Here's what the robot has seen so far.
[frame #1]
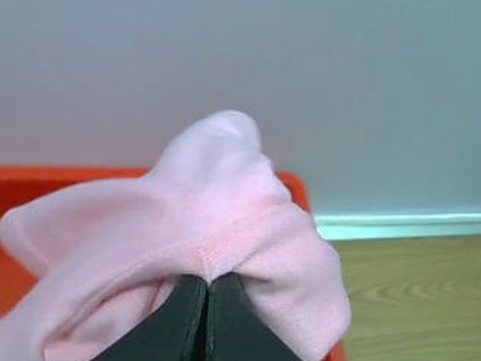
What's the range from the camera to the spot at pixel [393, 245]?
650 mm.
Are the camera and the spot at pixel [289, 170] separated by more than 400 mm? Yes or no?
Yes.
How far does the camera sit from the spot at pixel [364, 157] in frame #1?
580 mm.
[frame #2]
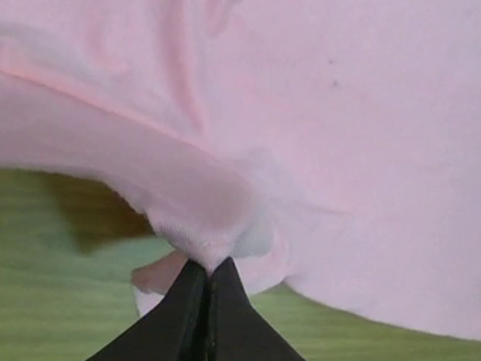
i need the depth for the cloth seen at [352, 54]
364 mm.
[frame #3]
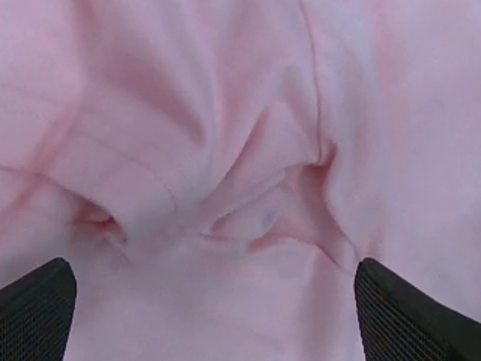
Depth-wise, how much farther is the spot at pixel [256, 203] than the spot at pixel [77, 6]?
28 mm.
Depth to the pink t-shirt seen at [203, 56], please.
190 mm.
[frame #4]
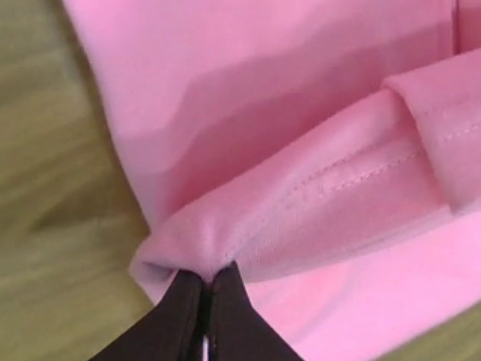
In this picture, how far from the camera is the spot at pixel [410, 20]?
177 mm.
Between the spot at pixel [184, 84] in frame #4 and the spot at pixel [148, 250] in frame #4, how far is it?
45 mm.
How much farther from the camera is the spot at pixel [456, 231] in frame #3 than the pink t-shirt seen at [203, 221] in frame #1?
98 mm.
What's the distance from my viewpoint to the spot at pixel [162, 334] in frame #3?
210 mm.
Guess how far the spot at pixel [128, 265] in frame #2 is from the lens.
319 mm.
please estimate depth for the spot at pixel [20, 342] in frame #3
111 mm.
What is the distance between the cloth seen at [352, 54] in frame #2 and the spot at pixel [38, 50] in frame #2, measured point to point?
188 mm.
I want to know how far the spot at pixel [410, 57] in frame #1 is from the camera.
474 mm.
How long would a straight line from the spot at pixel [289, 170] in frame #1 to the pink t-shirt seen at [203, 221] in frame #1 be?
441 mm.
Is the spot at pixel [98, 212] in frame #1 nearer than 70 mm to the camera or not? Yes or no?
No.
